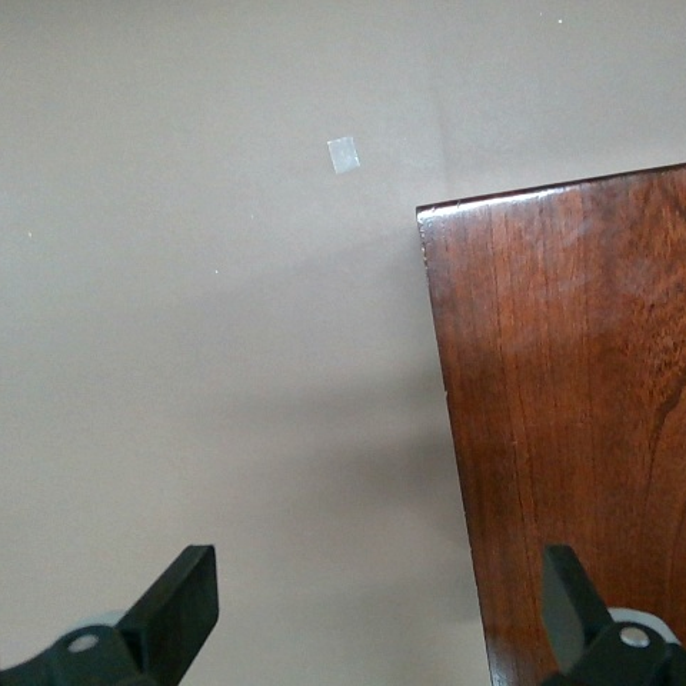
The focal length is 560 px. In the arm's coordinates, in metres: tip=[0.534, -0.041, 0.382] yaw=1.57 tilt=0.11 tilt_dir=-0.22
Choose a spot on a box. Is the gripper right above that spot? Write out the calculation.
Box: at (653, 402)
Going straight down, the gripper lands at: (412, 339)
Offset right in the picture: about 0.151 m
Offset up in the picture: about -0.007 m
Picture right, in the arm's axes = (cos(yaw), sin(yaw)) = (cos(1.57), sin(1.57)) = (0.001, 1.000)
Picture up, in the arm's axes = (-sin(yaw), cos(yaw)) = (-1.000, 0.001)
Move = offset right * picture right + offset up * picture up = 0.151 * (0.001, 1.000) + (-0.007) * (-1.000, 0.001) = (0.007, 0.151) m
Goal = tip + move = (0.534, -0.041) + (0.007, 0.151) = (0.541, 0.110) m
Distance to move = sqrt(0.007^2 + 0.151^2) = 0.151 m
Lined up (within 0.02 m)? 0.151 >= 0.02, so no
